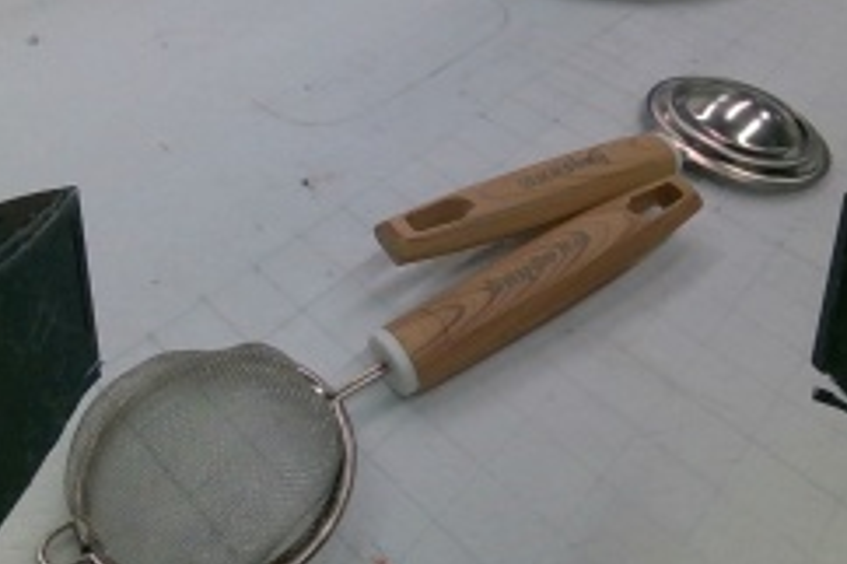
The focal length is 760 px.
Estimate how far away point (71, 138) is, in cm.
28.9
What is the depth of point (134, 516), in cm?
18.5
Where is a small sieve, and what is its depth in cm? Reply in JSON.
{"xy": [211, 474], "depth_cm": 19.4}
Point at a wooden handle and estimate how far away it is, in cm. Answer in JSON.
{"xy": [523, 201], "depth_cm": 24.2}
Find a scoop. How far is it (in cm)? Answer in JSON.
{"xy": [729, 134], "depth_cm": 29.8}
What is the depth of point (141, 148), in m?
0.288
